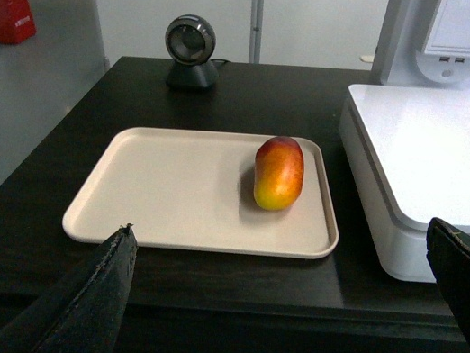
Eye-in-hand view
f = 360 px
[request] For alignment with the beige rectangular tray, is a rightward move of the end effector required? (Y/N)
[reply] N
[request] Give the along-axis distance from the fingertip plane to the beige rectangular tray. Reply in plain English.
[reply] Approximately 30.4 centimeters.
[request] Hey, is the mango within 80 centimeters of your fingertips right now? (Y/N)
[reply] Y
